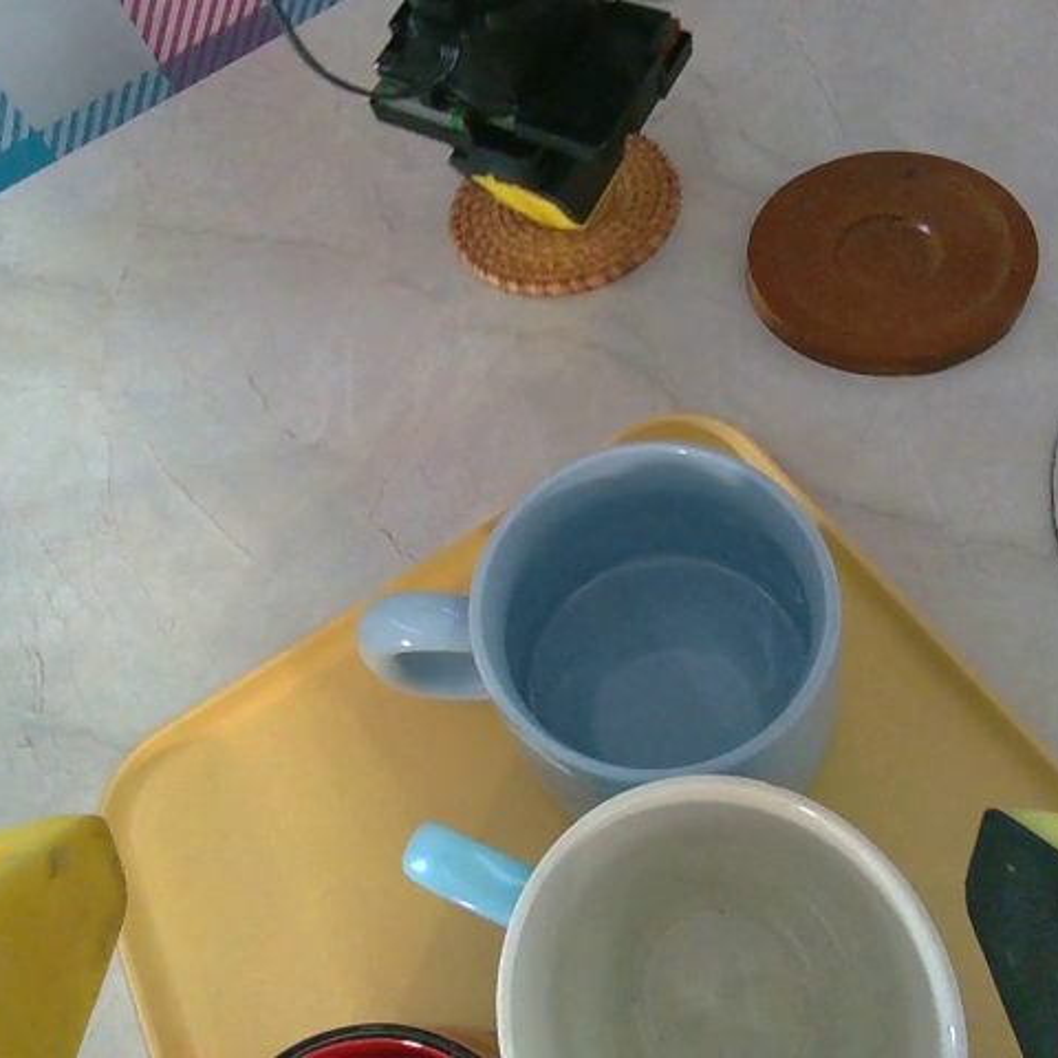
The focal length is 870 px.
A grasp on the round wooden coaster requires a jaw opening of about 10.9 cm.
Comparing how far the round wooden coaster and the yellow tray are from the camera, the nearer is the yellow tray.
Between the white cup and the blue mug, the one closer to the camera is the white cup.
